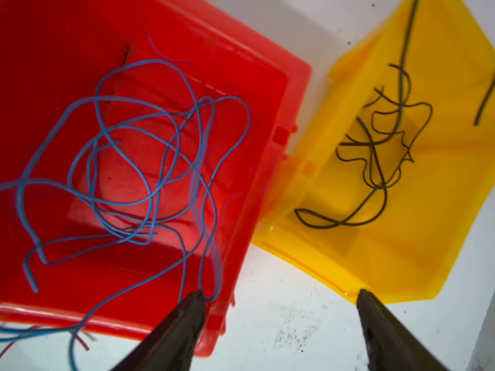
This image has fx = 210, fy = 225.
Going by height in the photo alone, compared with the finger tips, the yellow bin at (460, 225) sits higher.
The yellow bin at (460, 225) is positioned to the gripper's right.
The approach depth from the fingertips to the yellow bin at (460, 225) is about 0.049 m.
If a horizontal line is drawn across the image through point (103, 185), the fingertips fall below it.
